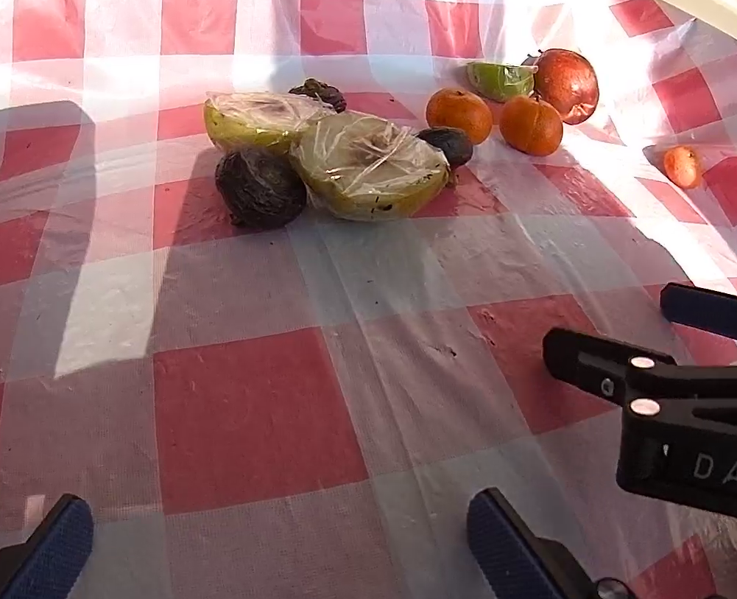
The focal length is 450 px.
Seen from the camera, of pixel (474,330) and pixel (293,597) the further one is pixel (474,330).
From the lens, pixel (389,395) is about 139 mm away.
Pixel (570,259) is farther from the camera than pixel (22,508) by 119 mm.
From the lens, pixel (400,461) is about 123 mm away.
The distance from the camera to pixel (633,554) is 110 mm.
